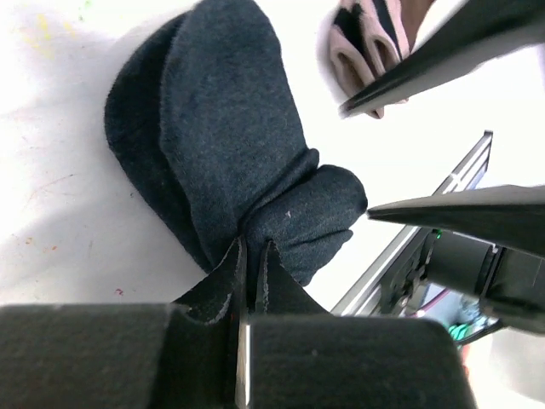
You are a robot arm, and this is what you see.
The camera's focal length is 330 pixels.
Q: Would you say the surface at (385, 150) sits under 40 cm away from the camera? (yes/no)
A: yes
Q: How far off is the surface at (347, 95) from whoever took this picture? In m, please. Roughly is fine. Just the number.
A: 0.20
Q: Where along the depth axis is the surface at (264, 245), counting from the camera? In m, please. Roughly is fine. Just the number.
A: 0.13
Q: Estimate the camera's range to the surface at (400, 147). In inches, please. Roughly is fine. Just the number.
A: 11
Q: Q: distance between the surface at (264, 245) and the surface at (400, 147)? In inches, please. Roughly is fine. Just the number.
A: 8
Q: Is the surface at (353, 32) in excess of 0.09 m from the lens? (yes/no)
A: yes
